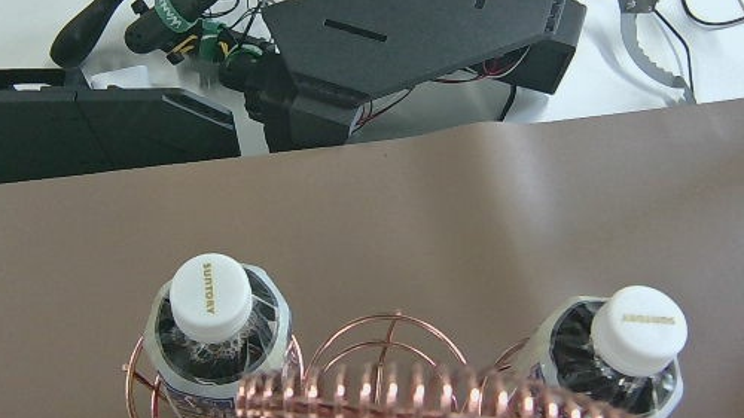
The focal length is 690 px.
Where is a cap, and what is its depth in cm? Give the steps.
Pixel: (639, 329)
Opposite edges: (607, 363), (670, 299)
Span in pixels = √((670 − 607)² + (363 − 299)²) = 90 px
True span ≈ 3.4 cm
Depth = focal length × true span ÷ span in pixels = 690 × 3.4 ÷ 90 = 26.1 cm
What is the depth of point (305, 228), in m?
0.502
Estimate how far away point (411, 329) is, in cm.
47.2
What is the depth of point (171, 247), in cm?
49.4
